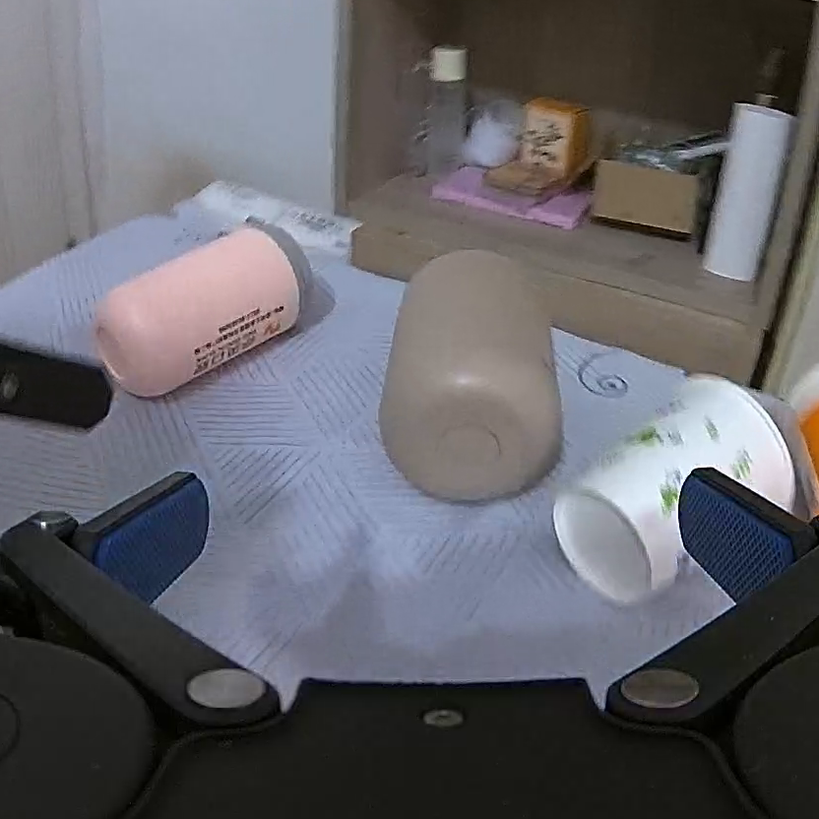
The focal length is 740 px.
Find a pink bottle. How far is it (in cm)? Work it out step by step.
Pixel: (234, 292)
Opposite edges: (177, 259), (229, 358)
Span in pixels = sqrt((229 - 177)^2 + (358 - 259)^2) = 112 px
True span: about 5.7 cm
Depth = focal length * true span / span in pixels = 740 * 5.7 / 112 = 37.7 cm
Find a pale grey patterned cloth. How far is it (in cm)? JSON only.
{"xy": [328, 568], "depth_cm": 26.7}
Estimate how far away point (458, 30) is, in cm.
92.7
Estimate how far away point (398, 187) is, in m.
0.86
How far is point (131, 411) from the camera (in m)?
0.34
